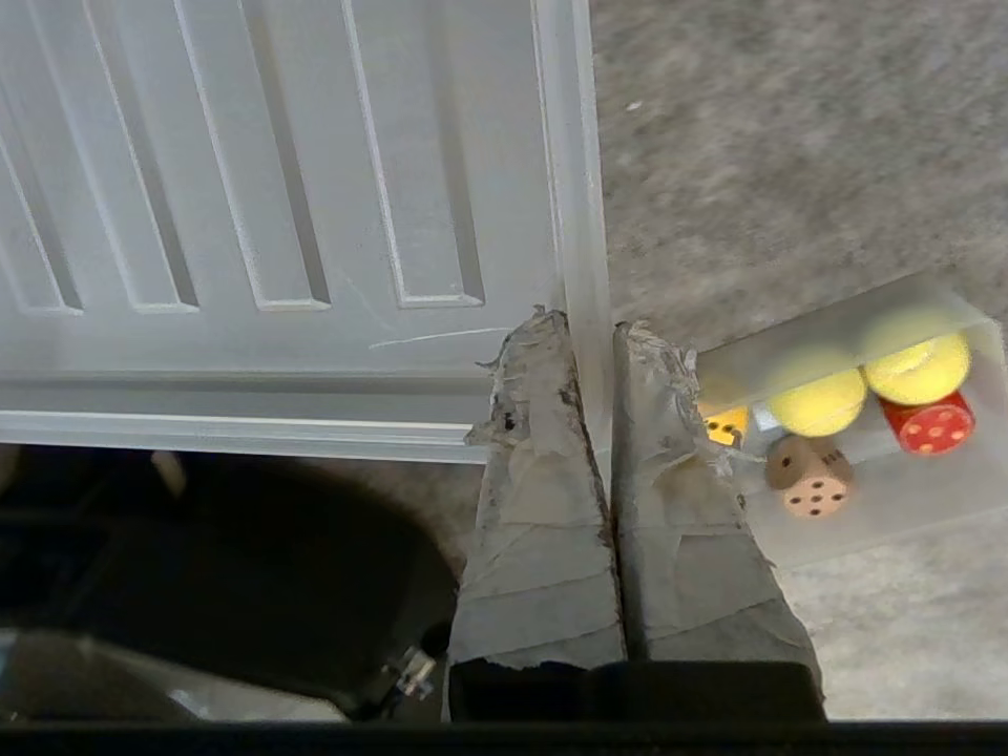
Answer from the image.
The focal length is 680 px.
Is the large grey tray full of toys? No, it looks empty.
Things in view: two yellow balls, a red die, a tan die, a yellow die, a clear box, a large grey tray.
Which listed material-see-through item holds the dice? Box
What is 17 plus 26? It's 43.
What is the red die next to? A yellow ball
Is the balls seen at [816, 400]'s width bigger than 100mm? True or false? False
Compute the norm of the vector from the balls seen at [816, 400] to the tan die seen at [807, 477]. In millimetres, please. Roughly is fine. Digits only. 84
